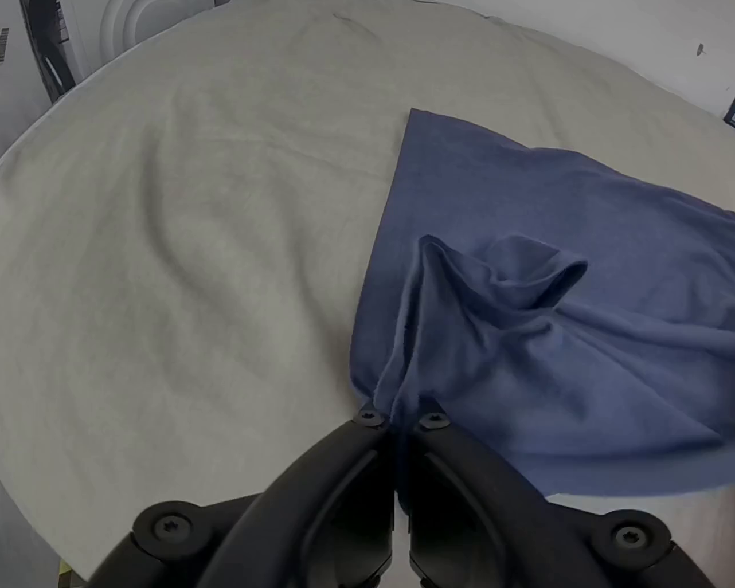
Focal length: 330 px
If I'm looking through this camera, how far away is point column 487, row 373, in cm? 15.6
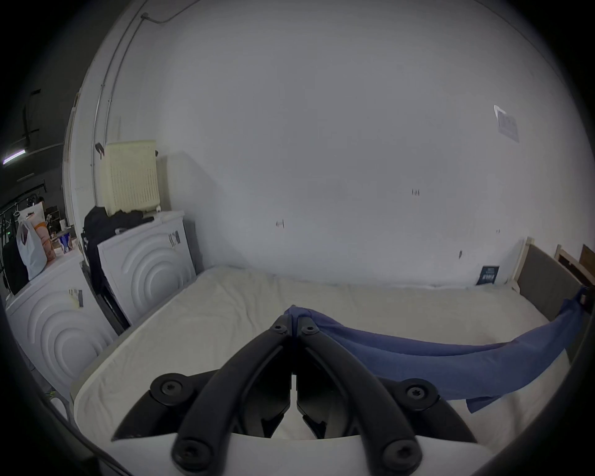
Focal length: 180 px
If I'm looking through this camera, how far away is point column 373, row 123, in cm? 60.8
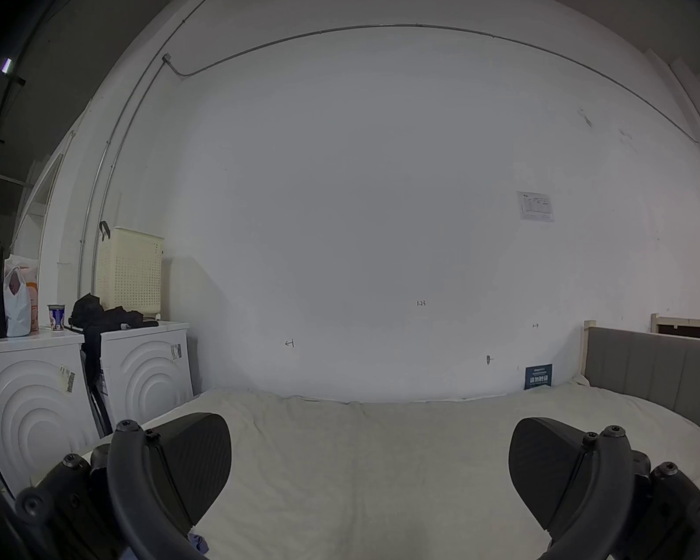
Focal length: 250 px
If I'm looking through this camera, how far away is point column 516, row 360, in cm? 101.7
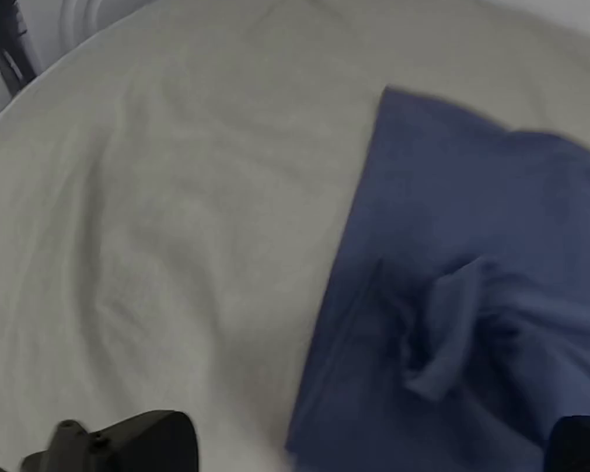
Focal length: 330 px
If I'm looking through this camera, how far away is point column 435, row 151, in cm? 22.8
